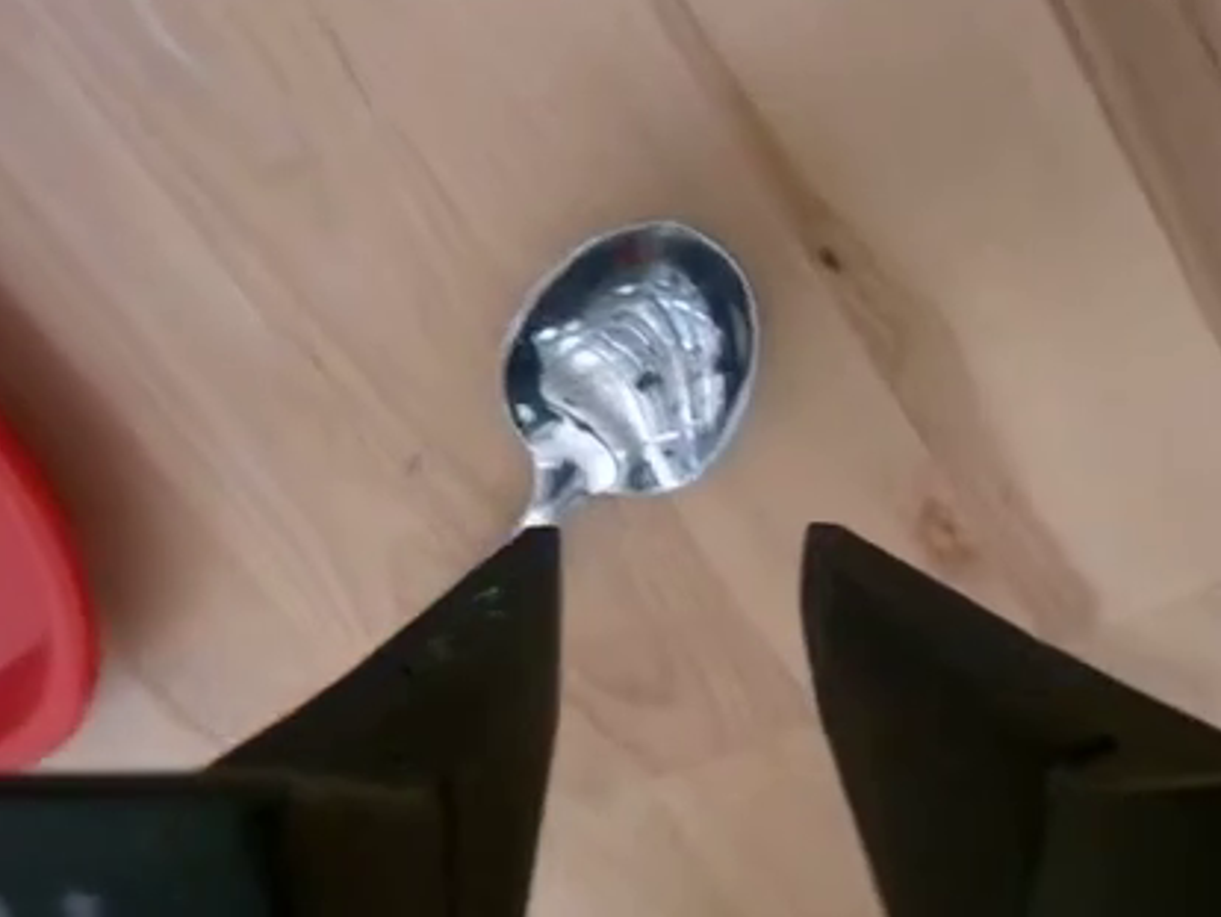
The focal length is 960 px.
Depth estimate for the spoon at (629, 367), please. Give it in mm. 169 mm
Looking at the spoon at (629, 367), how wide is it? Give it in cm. 4.6 cm
